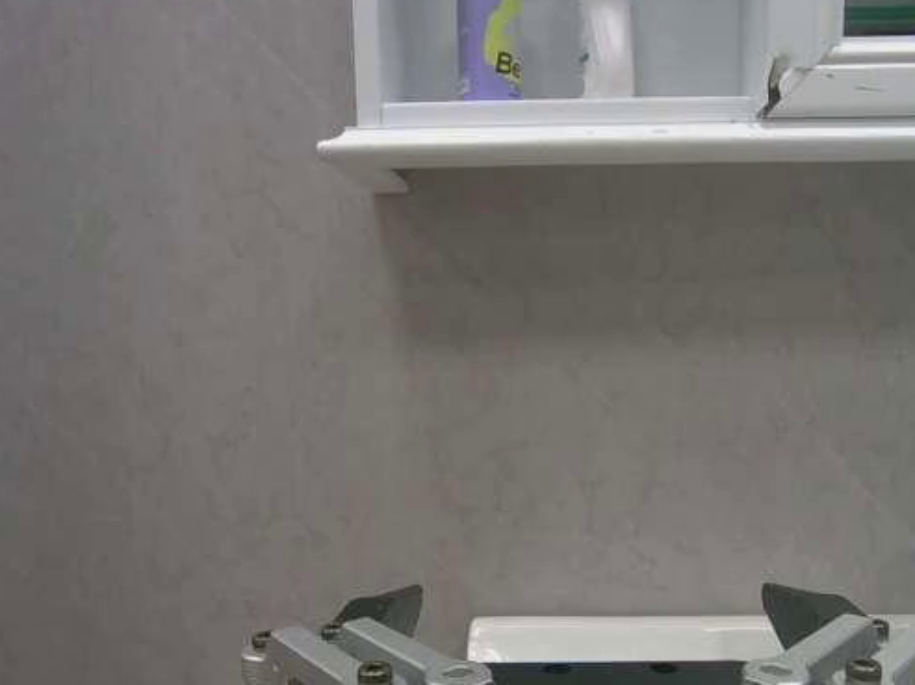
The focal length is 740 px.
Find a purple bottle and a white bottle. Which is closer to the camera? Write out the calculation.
Purple bottle: pixel (481, 49), depth ≈ 49.7 cm
White bottle: pixel (609, 60), depth ≈ 55.3 cm
Comparison: 49.7 < 55.3
Closer to the camera: purple bottle
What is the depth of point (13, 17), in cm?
60.5
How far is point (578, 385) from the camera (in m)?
0.623
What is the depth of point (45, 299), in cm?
63.5
